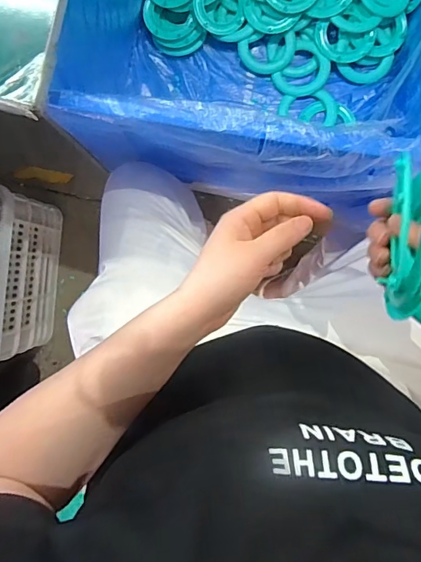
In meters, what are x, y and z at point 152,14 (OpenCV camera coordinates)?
(-0.107, -0.500, 0.763)

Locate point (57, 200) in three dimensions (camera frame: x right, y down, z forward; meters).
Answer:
(-0.400, -0.211, 1.110)

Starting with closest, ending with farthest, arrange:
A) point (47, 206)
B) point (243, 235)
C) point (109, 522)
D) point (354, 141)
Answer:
point (109, 522), point (243, 235), point (354, 141), point (47, 206)

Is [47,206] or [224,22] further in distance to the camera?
[47,206]

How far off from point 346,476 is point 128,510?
115mm

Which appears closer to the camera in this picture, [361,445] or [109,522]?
[109,522]

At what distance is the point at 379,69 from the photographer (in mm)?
792

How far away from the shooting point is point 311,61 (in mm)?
792

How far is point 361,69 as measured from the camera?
803mm

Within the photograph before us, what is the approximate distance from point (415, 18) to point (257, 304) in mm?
621

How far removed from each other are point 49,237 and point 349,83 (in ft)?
2.412

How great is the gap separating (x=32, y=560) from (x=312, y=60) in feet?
2.742

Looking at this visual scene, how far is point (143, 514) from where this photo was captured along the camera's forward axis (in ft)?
0.728

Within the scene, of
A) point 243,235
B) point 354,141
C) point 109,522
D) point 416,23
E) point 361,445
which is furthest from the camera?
point 416,23

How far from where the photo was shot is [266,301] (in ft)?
1.770

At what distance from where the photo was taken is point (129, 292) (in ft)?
1.678

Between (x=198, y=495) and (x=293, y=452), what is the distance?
0.059m

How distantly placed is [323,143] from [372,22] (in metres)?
0.509

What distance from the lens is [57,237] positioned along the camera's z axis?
1.091 meters

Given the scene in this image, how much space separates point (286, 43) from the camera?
789mm

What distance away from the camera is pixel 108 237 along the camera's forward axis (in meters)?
0.600

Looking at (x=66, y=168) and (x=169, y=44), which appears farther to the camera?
(x=66, y=168)

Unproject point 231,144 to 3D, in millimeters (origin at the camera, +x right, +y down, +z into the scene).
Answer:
(22, -144, 452)
